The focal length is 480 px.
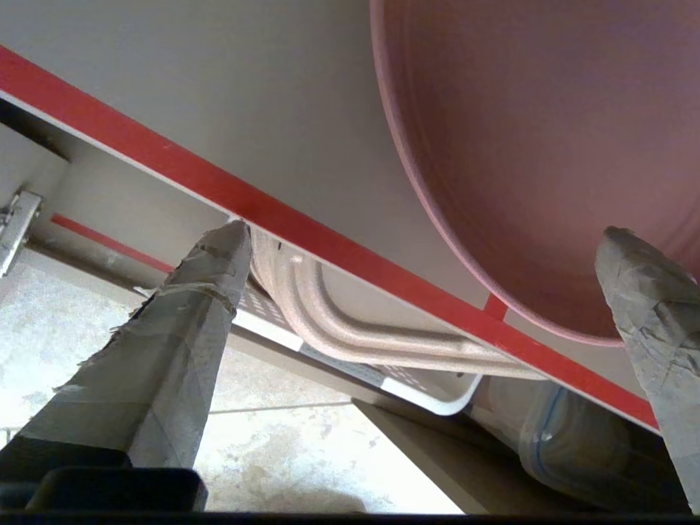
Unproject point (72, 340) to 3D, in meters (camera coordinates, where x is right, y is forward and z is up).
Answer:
(-0.319, 0.571, -0.090)

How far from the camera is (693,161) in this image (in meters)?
0.193

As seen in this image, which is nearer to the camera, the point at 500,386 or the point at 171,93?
the point at 171,93

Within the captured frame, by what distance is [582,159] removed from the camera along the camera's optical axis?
0.177m

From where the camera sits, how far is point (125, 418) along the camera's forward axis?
7.6 cm

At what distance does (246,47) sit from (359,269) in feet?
0.236

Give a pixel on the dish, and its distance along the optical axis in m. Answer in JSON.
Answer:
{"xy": [597, 145], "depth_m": 0.180}

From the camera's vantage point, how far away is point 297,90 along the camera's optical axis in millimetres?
140

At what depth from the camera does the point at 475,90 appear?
0.520 feet

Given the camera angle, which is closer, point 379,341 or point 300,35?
point 300,35

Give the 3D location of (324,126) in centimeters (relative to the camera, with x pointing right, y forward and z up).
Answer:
(-0.7, 14.3, 4.0)

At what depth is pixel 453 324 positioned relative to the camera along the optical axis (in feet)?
0.546

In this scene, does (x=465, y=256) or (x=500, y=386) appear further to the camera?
(x=500, y=386)

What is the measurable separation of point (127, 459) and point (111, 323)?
57.5cm

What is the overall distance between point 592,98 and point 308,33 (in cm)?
11.3

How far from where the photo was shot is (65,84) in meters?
0.122

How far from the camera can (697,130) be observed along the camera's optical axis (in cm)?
19.3

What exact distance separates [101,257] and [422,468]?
0.389 m
